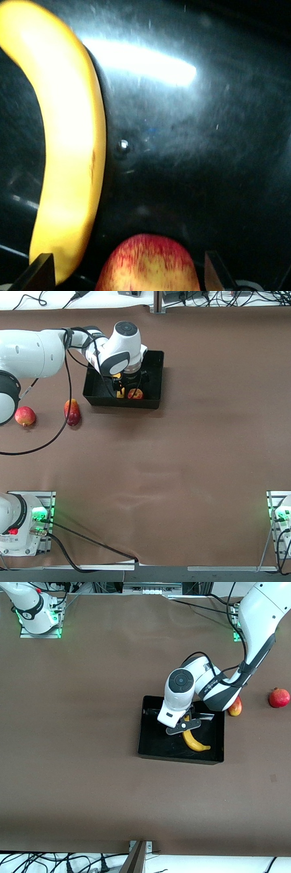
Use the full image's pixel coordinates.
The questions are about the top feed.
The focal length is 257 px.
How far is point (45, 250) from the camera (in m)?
0.159
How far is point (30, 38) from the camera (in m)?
0.140
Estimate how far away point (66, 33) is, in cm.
14.4
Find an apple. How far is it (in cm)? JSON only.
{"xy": [149, 277], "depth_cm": 13.7}
